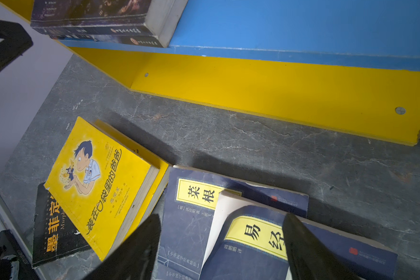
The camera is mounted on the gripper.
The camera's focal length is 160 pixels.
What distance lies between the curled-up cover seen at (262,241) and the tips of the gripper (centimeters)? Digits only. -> 11.9
